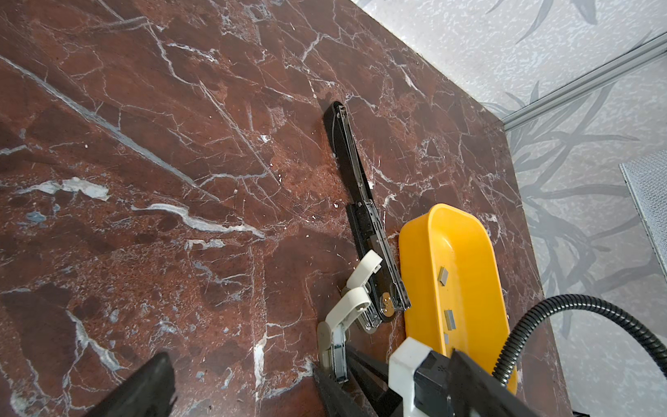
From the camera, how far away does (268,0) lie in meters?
0.407

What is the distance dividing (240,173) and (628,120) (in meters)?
0.922

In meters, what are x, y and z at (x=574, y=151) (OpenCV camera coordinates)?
(0.630, -0.140, 0.790)

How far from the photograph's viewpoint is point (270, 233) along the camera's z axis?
304mm

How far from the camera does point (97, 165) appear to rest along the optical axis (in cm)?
22.1

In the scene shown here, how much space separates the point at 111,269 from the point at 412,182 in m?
0.442

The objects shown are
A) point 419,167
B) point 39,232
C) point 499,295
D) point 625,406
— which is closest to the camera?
point 39,232

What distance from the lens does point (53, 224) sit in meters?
0.193

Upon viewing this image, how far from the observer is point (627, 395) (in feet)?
2.051

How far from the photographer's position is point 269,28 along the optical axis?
39.3cm

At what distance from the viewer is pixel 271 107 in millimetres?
355

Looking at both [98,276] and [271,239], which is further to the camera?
[271,239]

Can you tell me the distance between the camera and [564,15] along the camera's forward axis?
25.47 inches

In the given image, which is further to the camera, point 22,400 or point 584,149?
point 584,149

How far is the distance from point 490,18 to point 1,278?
0.858 m

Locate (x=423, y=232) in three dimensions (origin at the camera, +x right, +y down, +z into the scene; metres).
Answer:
(0.119, 0.030, 0.386)

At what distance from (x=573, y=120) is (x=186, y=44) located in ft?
3.130

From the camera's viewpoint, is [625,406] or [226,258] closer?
[226,258]

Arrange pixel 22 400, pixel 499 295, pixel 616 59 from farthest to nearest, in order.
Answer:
pixel 616 59 → pixel 499 295 → pixel 22 400

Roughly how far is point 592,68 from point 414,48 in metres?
0.489

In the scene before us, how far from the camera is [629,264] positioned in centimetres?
66.7

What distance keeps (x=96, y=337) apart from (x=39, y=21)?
0.855 ft

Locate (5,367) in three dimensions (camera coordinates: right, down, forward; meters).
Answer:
(-0.214, 0.097, 0.160)
